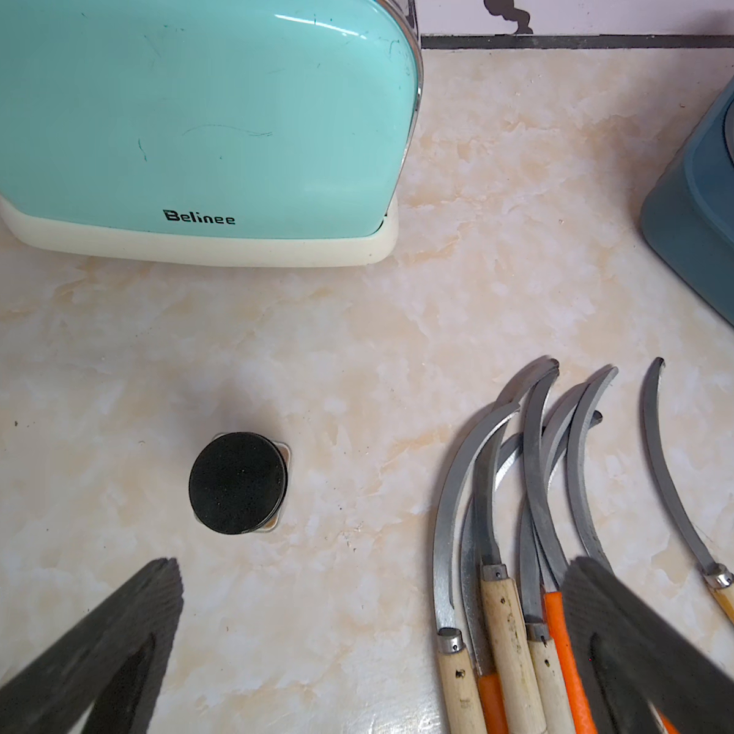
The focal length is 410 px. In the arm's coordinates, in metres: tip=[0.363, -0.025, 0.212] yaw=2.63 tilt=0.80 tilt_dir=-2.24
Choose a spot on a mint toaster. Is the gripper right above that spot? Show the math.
Mint toaster: pixel (201, 133)
Where the gripper would land: (322, 525)
Offset right in the picture ≈ -0.071 m
Offset up in the picture ≈ 0.176 m
Picture right, in the arm's axes = (cos(yaw), sin(yaw)) = (cos(2.63), sin(2.63)) = (-0.872, 0.490)
Picture up, in the arm's axes = (-sin(yaw), cos(yaw)) = (-0.490, -0.872)
Move = offset right × picture right + offset up × picture up = -0.071 × (-0.872, 0.490) + 0.176 × (-0.490, -0.872) = (-0.024, -0.188) m
Target = tip + move = (0.363, -0.025) + (-0.024, -0.188) = (0.339, -0.213) m
Distance to move = √((-0.024)² + (-0.188)²) = 0.190 m
Lined up (within 0.02 m)? 0.190 ≥ 0.02, so no
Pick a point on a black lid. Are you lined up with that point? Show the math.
Black lid: pixel (238, 480)
Where the gripper would land: (322, 525)
Offset right in the picture ≈ -0.044 m
Offset up in the picture ≈ 0.025 m
Picture right, in the arm's axes = (cos(yaw), sin(yaw)) = (cos(2.63), sin(2.63)) = (-0.872, 0.490)
Picture up, in the arm's axes = (-sin(yaw), cos(yaw)) = (-0.490, -0.872)
Move = offset right × picture right + offset up × picture up = -0.044 × (-0.872, 0.490) + 0.025 × (-0.490, -0.872) = (0.026, -0.043) m
Target = tip + move = (0.363, -0.025) + (0.026, -0.043) = (0.389, -0.068) m
Distance to move = √(0.026² + (-0.043)²) = 0.050 m
Lined up (within 0.02 m)? 0.050 ≥ 0.02, so no
